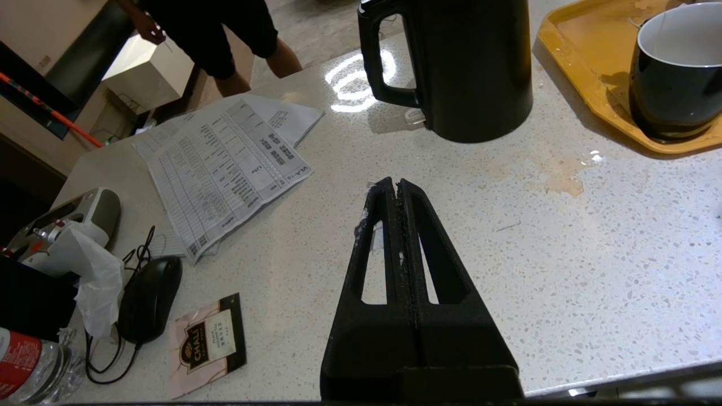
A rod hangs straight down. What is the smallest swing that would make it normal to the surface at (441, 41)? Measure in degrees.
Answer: 86
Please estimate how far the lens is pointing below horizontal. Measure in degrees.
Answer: 49
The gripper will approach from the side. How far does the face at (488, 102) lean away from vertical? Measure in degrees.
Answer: 8
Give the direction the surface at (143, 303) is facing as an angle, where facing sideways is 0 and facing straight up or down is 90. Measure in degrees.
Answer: 80
